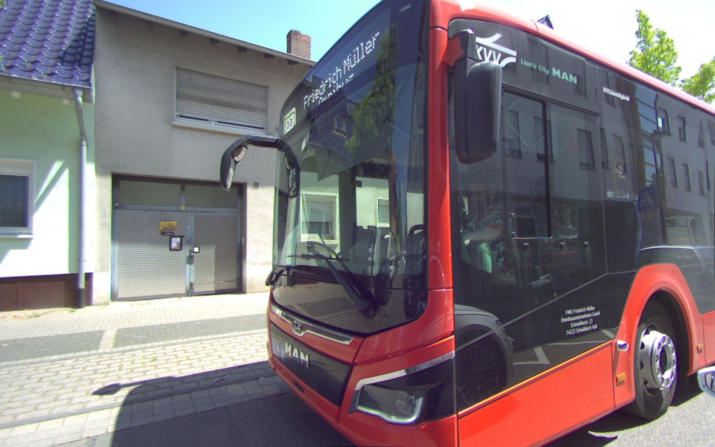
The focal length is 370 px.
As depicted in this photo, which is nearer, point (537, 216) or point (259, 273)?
point (537, 216)

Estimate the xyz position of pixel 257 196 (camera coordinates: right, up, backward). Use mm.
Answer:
(-2693, 753, -9592)

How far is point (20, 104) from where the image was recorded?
710 cm

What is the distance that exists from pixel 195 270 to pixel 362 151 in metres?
7.39

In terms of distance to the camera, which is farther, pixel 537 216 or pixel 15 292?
pixel 15 292

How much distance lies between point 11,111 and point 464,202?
9.04 metres

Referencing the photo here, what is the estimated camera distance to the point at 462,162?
6.67ft

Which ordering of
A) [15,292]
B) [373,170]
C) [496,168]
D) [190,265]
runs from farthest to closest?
[190,265]
[15,292]
[373,170]
[496,168]

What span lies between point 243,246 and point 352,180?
669 centimetres

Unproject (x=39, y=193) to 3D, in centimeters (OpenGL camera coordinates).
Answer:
(-628, 62, -719)

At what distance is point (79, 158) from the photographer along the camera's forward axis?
7477mm

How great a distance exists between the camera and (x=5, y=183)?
7206 mm

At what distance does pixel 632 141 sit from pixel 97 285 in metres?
9.44

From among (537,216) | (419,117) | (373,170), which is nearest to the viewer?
(537,216)

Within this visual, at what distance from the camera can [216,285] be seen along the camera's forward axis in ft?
30.6

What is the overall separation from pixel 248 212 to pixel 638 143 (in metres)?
8.09

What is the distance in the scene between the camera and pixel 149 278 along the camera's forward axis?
27.9 ft

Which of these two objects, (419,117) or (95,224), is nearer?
(419,117)

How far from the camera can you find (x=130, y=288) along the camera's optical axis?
8310 millimetres

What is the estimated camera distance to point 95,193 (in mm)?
7708

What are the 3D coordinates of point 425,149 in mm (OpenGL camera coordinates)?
(443, 498, -2484)

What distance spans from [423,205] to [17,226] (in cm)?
784

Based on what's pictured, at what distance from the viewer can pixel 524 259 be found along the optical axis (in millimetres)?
2759
